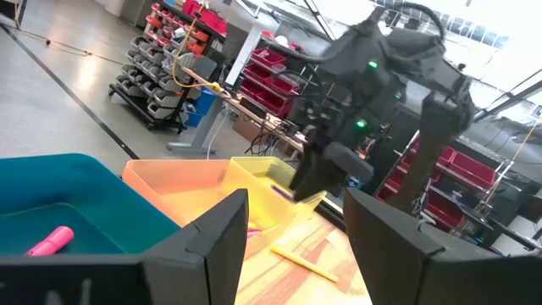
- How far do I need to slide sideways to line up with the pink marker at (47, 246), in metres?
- left 0.222 m
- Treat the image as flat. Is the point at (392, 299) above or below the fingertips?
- below
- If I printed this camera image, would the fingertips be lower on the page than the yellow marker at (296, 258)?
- no
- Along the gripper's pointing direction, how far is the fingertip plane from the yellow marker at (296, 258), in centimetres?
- 29.9 cm
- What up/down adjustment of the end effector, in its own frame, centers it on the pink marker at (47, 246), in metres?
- down 0.113 m
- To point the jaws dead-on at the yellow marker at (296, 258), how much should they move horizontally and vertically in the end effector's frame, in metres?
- right 0.031 m, down 0.285 m
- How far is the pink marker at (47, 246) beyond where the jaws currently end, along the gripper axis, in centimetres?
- 11.2 cm
